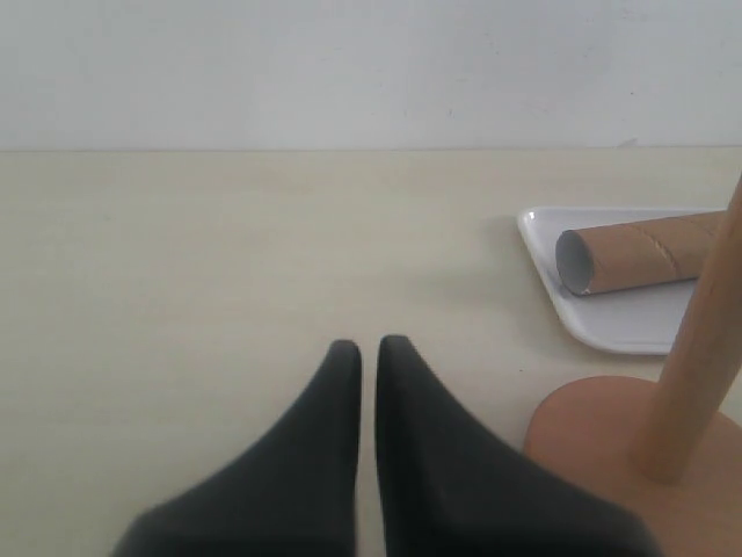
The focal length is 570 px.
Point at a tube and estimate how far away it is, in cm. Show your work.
Location: (649, 248)
Endpoints: (638, 221), (647, 286)
Size in pixels = √((647 − 638)² + (286 − 221)²) = 66 px
Real size ≈ 5.0 cm
Depth = focal length × real size ÷ size in pixels = 570 × 5.0 ÷ 66 = 43.2 cm
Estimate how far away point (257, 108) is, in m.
0.667
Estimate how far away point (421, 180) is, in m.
0.627
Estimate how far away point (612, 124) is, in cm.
69.1
